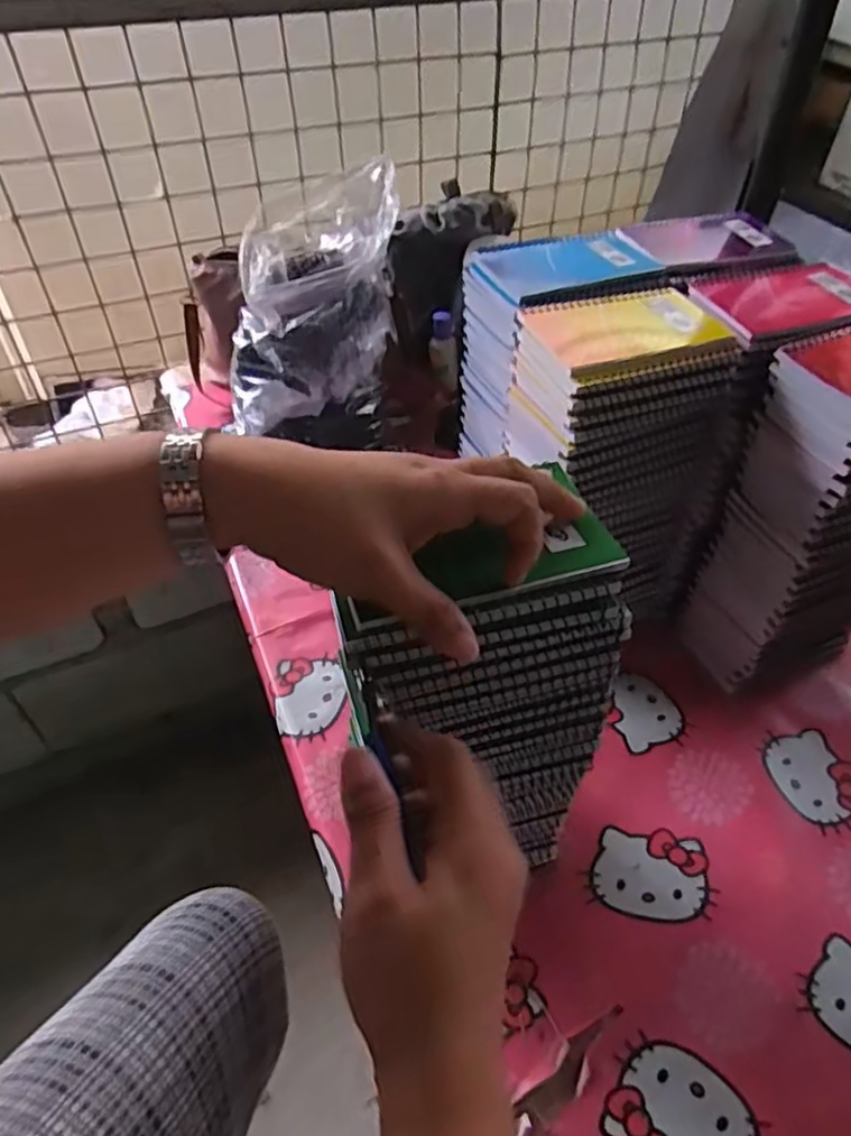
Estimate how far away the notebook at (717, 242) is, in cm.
61.2
